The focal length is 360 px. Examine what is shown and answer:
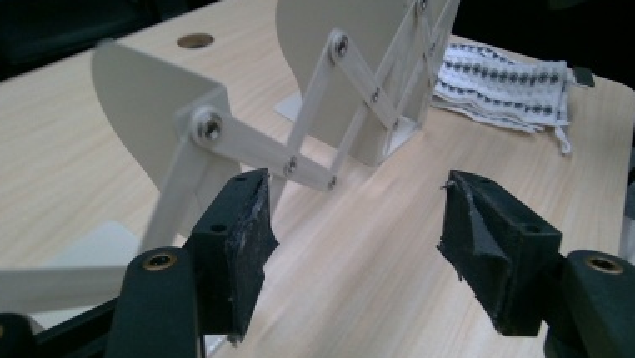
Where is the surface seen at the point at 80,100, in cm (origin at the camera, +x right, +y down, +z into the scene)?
(-25.1, -8.3, 39.0)

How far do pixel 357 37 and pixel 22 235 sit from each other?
277mm

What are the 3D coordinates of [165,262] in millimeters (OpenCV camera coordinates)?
(-30, 16, 71)

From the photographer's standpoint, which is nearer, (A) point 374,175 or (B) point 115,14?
(A) point 374,175

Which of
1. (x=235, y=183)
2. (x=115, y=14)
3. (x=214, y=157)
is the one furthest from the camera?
(x=115, y=14)

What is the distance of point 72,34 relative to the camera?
978 mm

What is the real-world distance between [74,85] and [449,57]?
0.427 metres

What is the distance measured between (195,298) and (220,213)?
23 millimetres

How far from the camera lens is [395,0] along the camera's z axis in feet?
0.690

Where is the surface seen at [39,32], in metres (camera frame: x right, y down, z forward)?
(-0.735, -0.388, 0.973)

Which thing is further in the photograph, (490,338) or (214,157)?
(490,338)

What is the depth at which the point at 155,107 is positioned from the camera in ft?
0.495

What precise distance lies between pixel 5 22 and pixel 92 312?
131.3cm

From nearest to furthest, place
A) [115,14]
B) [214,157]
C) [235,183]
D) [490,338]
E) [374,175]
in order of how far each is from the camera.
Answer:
[235,183]
[214,157]
[490,338]
[374,175]
[115,14]

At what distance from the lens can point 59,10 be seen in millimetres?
1074

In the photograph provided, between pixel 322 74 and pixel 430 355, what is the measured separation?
0.172 metres

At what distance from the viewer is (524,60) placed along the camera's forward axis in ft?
1.546

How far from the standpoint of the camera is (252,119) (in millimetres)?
372

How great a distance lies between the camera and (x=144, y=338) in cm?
5.3

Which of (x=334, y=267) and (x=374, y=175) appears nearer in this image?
(x=334, y=267)

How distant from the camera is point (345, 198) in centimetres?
29.7

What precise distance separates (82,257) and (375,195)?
8.70 inches

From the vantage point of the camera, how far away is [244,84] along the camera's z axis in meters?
0.420
